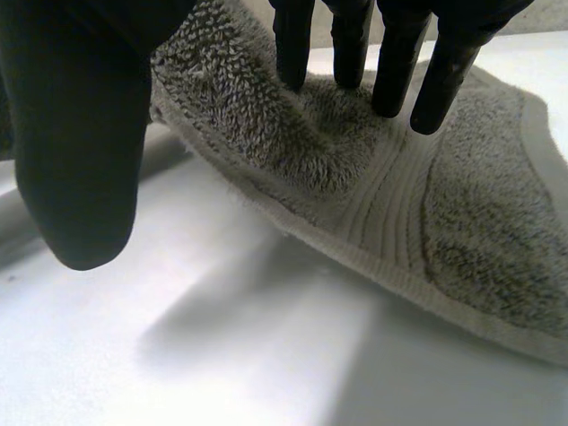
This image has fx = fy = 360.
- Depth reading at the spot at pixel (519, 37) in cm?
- 53.3 centimetres
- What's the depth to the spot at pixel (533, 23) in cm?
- 53.8 centimetres
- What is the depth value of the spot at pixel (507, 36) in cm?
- 54.9 centimetres
